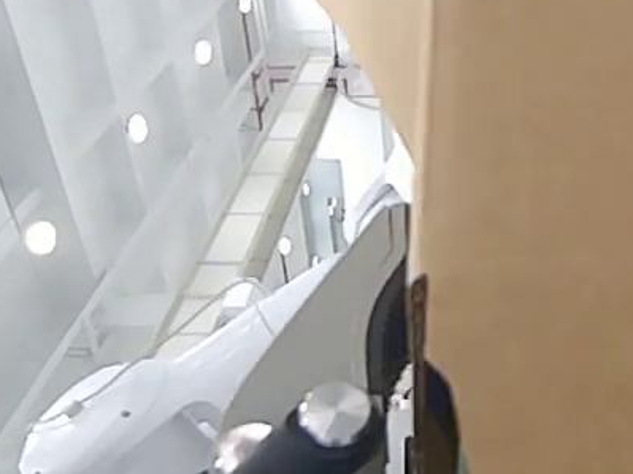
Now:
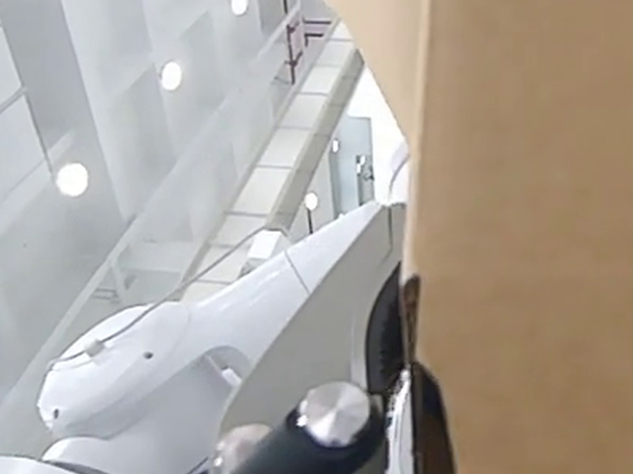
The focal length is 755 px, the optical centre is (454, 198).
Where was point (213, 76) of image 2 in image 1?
[180, 127]
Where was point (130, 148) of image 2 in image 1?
[99, 202]
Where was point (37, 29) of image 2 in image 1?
out of view
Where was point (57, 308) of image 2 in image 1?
[30, 369]
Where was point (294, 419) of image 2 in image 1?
on the gripper
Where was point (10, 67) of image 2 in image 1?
out of view
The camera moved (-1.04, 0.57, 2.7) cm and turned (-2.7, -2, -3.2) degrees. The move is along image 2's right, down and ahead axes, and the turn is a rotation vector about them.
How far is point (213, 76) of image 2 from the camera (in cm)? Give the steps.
Match in image 1: (180, 127)
Lens distortion: small
Corrected for the turn = (180, 127) rotated by (2.7, 2, 3.2) degrees = (213, 78)
Shift in y = 78 − 76 = 2 px, too small to triangulate
Estimated depth ≈ 680.8 cm
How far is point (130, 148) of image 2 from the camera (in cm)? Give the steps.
Match in image 1: (99, 202)
Lens distortion: small
Corrected for the turn = (99, 202) rotated by (2.7, 2, 3.2) degrees = (131, 148)
Shift in x = 131 − 130 = 1 px, too small to triangulate
Estimated depth ≈ 592.3 cm
